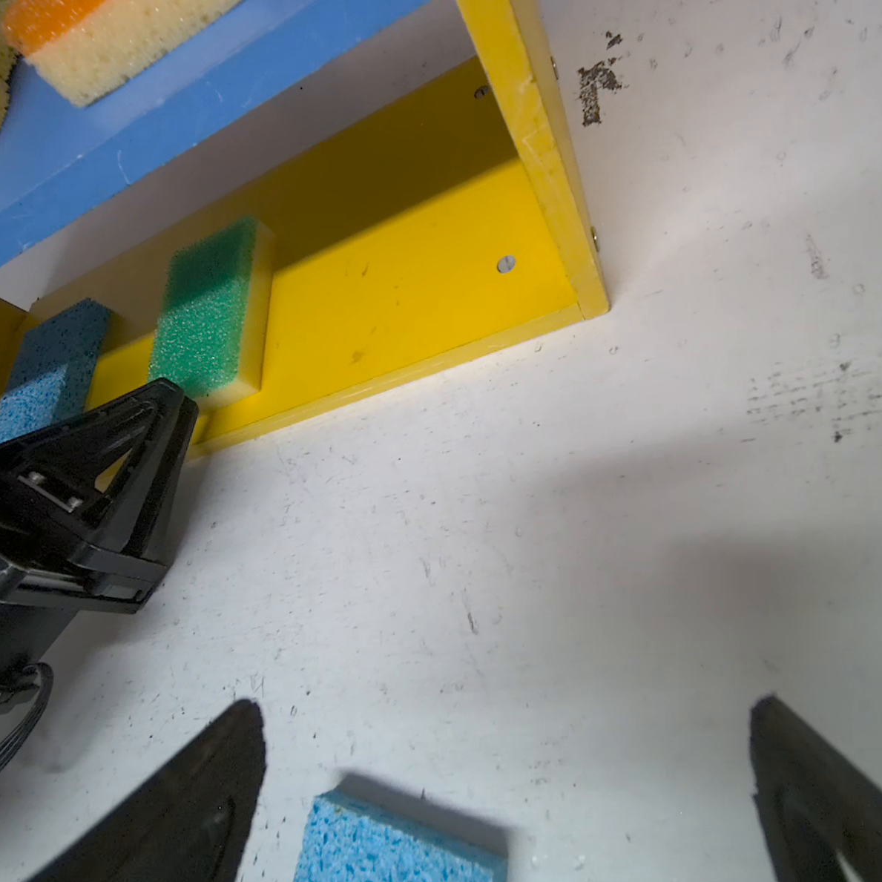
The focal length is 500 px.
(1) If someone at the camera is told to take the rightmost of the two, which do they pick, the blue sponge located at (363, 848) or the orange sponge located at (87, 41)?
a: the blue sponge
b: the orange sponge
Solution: a
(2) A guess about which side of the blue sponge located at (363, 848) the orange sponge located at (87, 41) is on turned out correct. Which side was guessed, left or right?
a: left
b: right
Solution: a
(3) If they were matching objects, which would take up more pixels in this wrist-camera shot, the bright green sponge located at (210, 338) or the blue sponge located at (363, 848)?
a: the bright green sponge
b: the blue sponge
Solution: b
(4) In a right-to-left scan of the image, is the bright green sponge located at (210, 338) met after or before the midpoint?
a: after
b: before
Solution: a
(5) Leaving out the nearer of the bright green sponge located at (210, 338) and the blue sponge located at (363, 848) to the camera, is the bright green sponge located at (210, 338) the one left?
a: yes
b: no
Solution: a
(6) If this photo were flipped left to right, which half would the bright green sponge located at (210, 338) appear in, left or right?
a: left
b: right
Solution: b
